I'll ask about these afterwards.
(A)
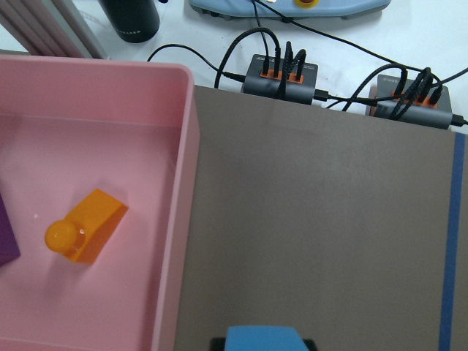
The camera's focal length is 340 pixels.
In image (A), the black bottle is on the left.
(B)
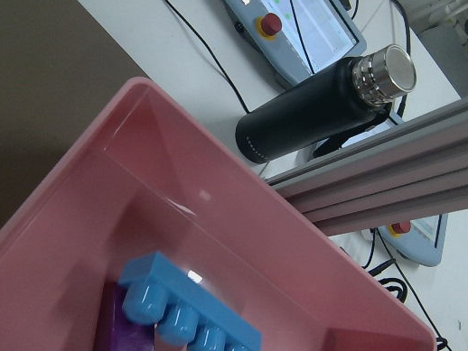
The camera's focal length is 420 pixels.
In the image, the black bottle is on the right.
